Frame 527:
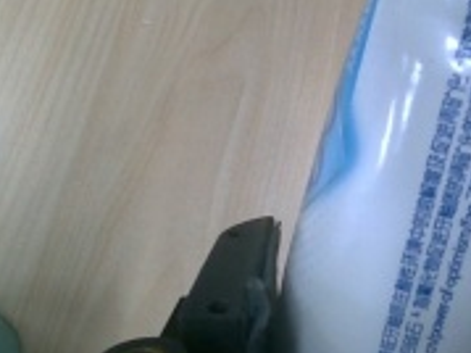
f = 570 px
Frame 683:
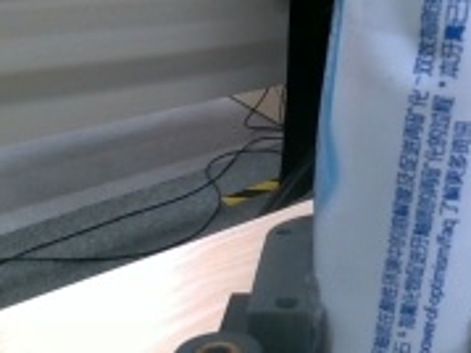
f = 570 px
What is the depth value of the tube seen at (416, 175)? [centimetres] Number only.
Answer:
6.8
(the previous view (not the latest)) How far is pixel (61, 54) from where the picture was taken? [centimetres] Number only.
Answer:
25.1
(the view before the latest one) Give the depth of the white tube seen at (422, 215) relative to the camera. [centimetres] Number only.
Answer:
6.9
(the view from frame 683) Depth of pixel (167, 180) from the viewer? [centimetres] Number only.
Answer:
200.8
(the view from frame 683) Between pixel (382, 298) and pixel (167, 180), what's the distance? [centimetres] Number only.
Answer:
195.0
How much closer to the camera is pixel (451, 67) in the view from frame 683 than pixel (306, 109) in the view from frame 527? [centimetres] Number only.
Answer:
14.5
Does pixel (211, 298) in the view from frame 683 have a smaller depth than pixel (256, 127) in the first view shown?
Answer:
No
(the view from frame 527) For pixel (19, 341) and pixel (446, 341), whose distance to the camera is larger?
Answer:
pixel (19, 341)
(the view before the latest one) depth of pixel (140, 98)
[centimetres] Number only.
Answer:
23.2
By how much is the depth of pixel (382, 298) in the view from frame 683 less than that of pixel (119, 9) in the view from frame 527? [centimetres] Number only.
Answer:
17.8
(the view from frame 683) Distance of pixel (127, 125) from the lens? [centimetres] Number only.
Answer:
228.8
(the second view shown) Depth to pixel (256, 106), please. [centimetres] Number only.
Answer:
247.3
